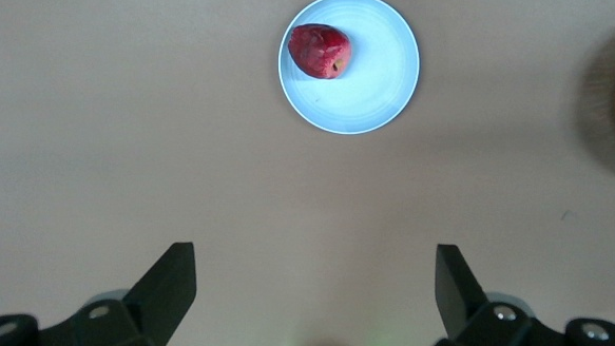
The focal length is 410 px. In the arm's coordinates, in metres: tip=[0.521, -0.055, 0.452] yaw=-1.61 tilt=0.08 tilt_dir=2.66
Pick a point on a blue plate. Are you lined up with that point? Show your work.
Blue plate: pixel (354, 103)
Going straight down, the gripper lands at: (344, 107)
Error right in the picture ≈ 0.016 m
Error up in the picture ≈ 0.005 m
Picture right, in the arm's axes = (cos(yaw), sin(yaw)) = (cos(-1.61), sin(-1.61)) = (-0.039, -0.999)
Picture up, in the arm's axes = (-sin(yaw), cos(yaw)) = (0.999, -0.039)
Move = error right · picture right + error up · picture up = 0.016 · (-0.039, -0.999) + 0.005 · (0.999, -0.039) = (0.004, -0.016) m
Target = tip + move = (0.521, -0.055) + (0.004, -0.016) = (0.525, -0.071) m
Length of the move = √(0.004² + (-0.016)²) = 0.016 m
Lined up (within 0.02 m)? 0.016 < 0.02, so yes
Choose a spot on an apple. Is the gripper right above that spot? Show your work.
Apple: pixel (320, 49)
Going straight down, the gripper lands at: (344, 107)
Error right in the picture ≈ -0.027 m
Error up in the picture ≈ 0.086 m
Picture right, in the arm's axes = (cos(yaw), sin(yaw)) = (cos(-1.61), sin(-1.61)) = (-0.039, -0.999)
Picture up, in the arm's axes = (-sin(yaw), cos(yaw)) = (0.999, -0.039)
Move = error right · picture right + error up · picture up = -0.027 · (-0.039, -0.999) + 0.086 · (0.999, -0.039) = (0.087, 0.024) m
Target = tip + move = (0.521, -0.055) + (0.087, 0.024) = (0.608, -0.031) m
Length of the move = √(0.087² + 0.024²) = 0.090 m
Lined up (within 0.02 m)? 0.090 ≥ 0.02, so no
